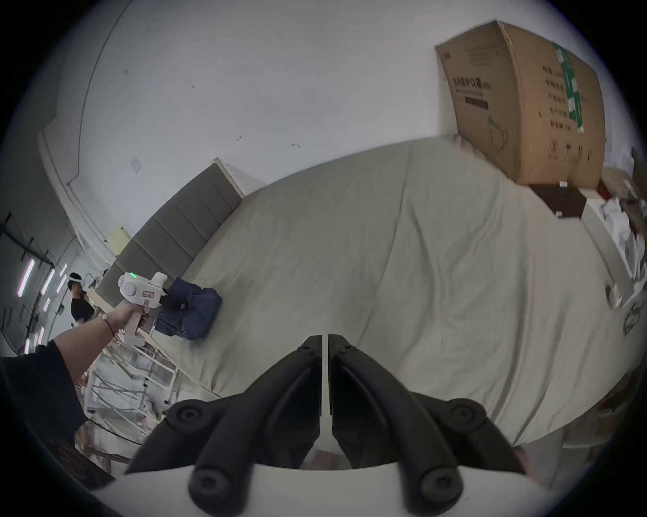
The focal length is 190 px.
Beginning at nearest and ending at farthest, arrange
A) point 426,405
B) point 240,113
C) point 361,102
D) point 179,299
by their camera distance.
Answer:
point 426,405
point 179,299
point 361,102
point 240,113

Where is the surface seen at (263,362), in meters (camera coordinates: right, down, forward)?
(-0.122, 0.211, 0.342)

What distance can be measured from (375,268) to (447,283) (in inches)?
5.89

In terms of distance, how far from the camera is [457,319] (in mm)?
250

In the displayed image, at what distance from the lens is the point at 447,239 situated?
357 millimetres

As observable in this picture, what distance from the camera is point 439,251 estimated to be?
0.347 metres

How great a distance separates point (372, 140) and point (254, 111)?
2.346 ft

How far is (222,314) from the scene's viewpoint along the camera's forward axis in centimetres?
50.0

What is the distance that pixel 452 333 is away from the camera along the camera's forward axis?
0.242 m

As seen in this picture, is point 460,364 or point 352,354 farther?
point 460,364

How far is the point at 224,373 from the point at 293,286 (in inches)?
10.75

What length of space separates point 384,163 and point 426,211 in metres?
0.409

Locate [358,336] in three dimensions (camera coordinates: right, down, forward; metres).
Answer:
(0.059, 0.134, 0.308)

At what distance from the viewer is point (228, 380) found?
13.31 inches

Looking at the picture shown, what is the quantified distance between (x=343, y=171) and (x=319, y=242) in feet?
1.547

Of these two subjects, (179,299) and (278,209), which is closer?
(179,299)

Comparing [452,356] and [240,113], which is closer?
[452,356]

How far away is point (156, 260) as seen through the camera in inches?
28.93

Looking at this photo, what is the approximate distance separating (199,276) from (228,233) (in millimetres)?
293

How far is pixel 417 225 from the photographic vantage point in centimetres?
42.0

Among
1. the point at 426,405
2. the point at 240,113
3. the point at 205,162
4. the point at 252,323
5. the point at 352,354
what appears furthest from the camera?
the point at 205,162

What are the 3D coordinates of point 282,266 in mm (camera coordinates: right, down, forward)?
(-116, 22, 528)

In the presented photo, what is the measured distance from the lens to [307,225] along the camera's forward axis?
623 mm
